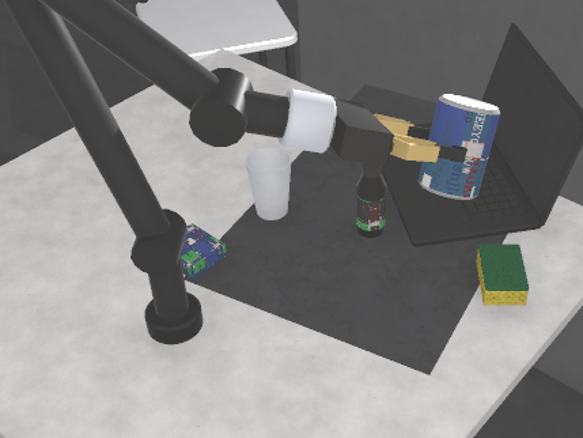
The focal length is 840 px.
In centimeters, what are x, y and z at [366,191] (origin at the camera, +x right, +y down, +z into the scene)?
(11.7, -4.3, 131.1)

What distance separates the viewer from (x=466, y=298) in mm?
1255

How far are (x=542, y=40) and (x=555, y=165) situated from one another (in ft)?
1.281

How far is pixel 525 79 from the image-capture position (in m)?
1.425

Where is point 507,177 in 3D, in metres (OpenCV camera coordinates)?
(0.377, -0.072, 1.454)

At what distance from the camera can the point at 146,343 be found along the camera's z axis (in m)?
1.221

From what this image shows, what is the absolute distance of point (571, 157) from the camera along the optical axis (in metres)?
1.278

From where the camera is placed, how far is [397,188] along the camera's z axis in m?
1.445

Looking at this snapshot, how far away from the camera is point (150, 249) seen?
1.104 metres

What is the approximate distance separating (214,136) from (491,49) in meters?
0.958

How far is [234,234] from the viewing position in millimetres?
1390

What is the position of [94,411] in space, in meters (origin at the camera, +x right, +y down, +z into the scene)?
(-0.260, 0.254, 1.135)

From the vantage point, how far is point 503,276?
123.3 cm

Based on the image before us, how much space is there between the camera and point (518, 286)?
3.990ft

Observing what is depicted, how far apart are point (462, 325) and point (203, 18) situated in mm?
1712

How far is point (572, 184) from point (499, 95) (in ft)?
1.112
